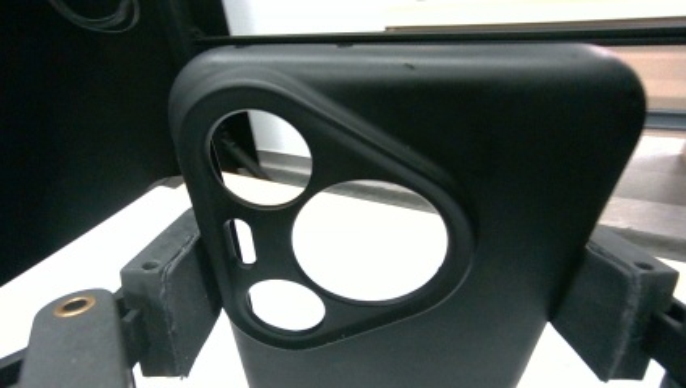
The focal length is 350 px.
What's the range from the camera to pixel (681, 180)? 1158 millimetres
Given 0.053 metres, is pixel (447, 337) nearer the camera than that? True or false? false
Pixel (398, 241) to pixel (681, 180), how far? 1287 millimetres
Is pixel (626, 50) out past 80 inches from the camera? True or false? false
